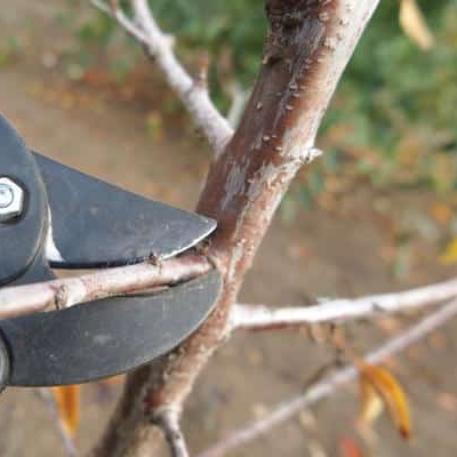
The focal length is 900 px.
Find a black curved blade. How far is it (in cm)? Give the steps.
Position in the image: (107, 334)
Opposite edges: (11, 363), (215, 297)
Apparent size = √((215 − 11)² + (363 − 297)²) = 214 px
Real size ≈ 5.1 cm
Depth = focal length × real size ÷ apparent size = 900 × 5.1 ÷ 214 = 21.4 cm
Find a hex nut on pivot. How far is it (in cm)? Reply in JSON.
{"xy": [1, 199], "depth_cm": 22.1}
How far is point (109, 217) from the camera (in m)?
0.227
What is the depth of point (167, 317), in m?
0.215
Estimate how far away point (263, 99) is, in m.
0.205
